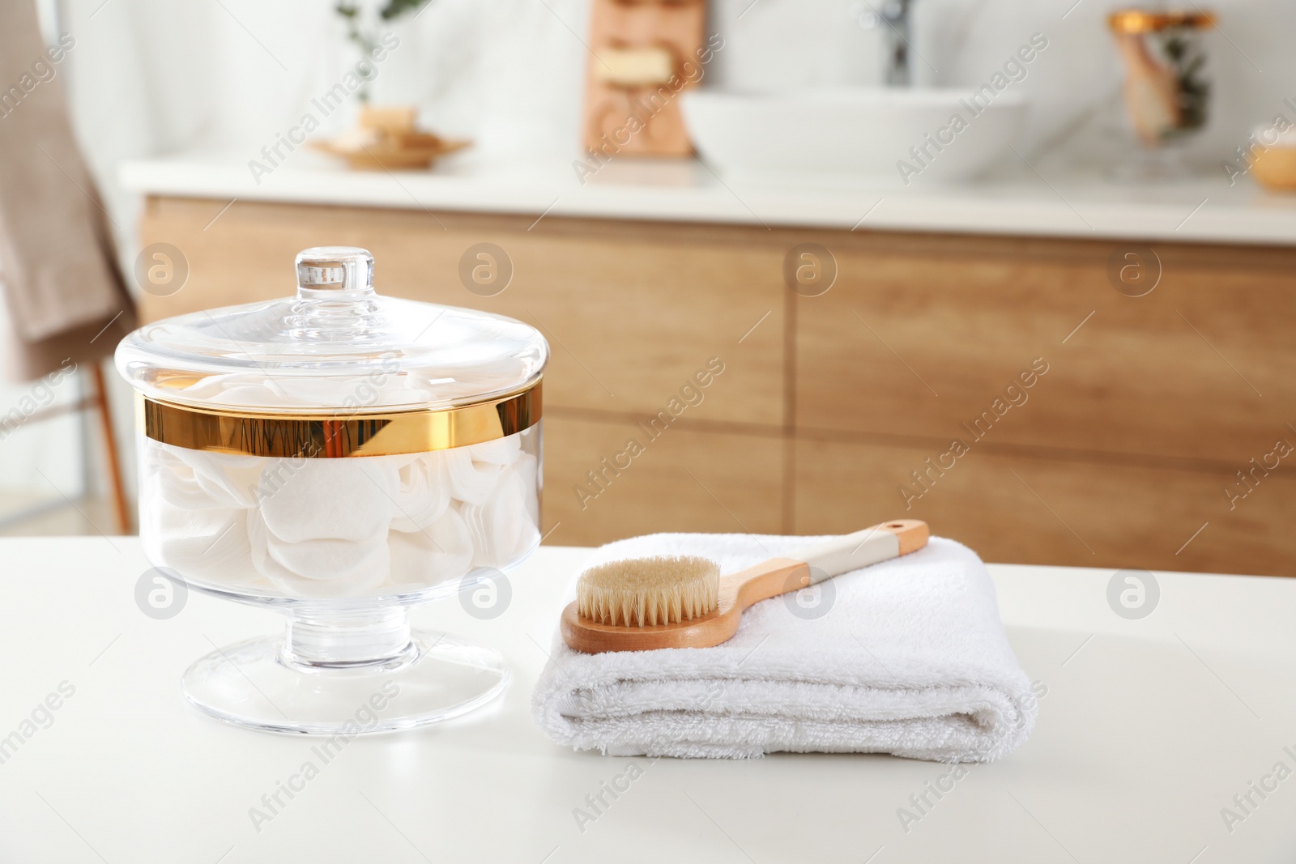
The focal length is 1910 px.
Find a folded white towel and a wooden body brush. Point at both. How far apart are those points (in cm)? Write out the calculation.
Folded white towel: pixel (807, 666), depth ~ 86.2 cm
Wooden body brush: pixel (706, 592), depth ~ 89.3 cm
Gap across the image ~ 5.4 cm
Depth gap = 89.3 - 86.2 = 3.1 cm
Total distance = sqrt(gap across the image**2 + depth gap**2) = sqrt(5.4**2 + 3.1**2) = 6.2 cm
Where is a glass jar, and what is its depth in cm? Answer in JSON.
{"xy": [338, 488], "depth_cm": 83.0}
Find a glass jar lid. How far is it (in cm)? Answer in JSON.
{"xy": [334, 351], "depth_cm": 85.4}
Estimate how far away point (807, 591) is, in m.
0.953
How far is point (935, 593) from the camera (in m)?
0.935
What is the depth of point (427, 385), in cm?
85.3
